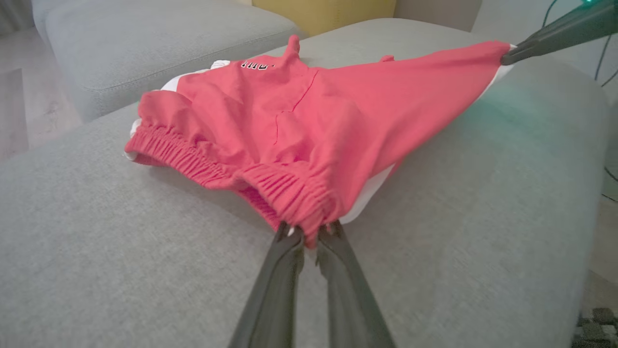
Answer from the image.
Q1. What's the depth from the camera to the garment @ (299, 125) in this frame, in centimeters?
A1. Approx. 18.9 cm

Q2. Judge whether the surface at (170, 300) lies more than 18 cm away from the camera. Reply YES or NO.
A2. NO

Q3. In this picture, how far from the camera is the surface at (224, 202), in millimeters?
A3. Approx. 172 mm

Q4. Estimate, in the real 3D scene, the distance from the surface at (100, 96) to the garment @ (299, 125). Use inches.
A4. Approx. 18.0 in

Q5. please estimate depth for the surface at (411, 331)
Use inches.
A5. Approx. 5.1 in

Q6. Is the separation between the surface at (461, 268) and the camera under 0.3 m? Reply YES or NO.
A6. YES

